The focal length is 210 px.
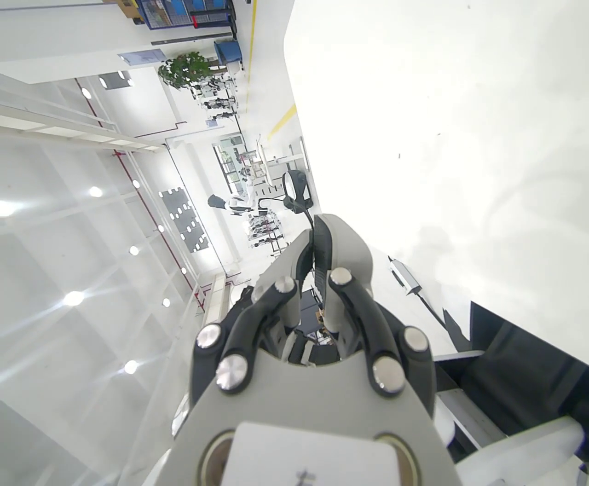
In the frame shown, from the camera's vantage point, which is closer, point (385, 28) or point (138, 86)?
point (385, 28)

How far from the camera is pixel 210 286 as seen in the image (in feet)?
22.907

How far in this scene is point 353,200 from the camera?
1.745 feet

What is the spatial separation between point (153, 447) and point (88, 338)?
2411 mm

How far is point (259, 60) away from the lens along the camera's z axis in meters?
3.406

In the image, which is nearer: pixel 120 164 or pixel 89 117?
pixel 89 117

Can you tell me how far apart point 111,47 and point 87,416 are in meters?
5.970

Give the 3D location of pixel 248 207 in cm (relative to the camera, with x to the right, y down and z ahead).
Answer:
(-95.6, -28.9, 308.6)

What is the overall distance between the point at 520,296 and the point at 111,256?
6.629 m

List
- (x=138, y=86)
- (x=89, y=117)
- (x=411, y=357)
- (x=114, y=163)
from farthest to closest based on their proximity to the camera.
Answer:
(x=114, y=163)
(x=138, y=86)
(x=89, y=117)
(x=411, y=357)

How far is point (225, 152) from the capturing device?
251.10 inches

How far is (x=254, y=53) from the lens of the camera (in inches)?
138.66

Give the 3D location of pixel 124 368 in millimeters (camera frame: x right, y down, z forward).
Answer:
(-3672, 2779, 4023)

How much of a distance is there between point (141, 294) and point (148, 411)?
7.839ft

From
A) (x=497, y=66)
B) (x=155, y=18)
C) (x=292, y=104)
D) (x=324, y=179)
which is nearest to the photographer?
(x=497, y=66)

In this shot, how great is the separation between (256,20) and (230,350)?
414.0 cm

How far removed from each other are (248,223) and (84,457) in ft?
16.512

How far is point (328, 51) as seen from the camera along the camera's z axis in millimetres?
420

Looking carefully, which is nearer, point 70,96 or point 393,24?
point 393,24

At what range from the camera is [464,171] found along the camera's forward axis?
24.1cm

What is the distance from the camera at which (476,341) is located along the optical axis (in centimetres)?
69.0

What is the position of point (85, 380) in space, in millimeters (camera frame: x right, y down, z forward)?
(-3786, 2563, 3409)

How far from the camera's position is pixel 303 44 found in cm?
51.0
